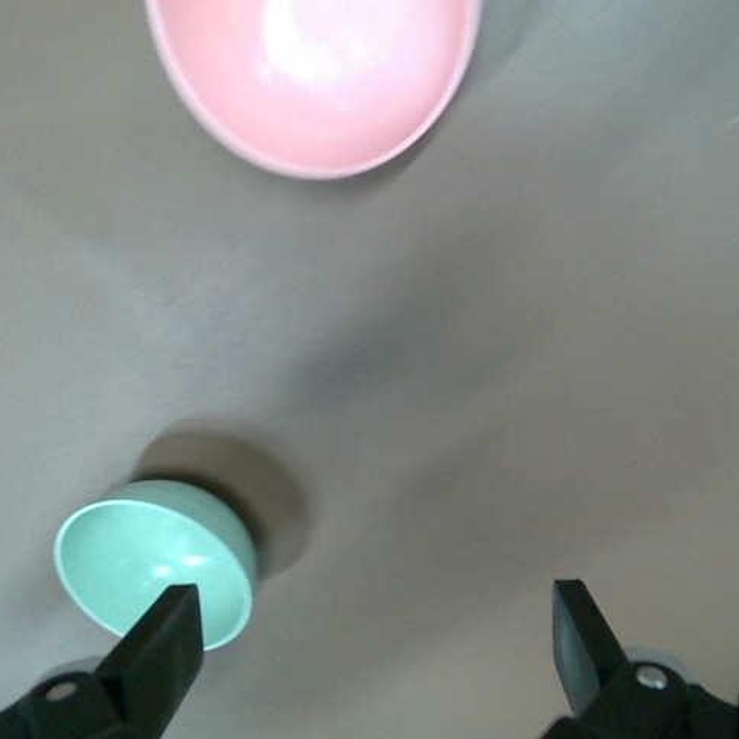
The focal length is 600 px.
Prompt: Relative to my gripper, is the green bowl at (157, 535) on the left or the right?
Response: left

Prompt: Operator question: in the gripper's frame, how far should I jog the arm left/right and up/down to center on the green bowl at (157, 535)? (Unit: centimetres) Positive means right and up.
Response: -17.3, -8.6

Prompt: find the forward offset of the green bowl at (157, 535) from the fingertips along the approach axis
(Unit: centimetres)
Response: 25.2

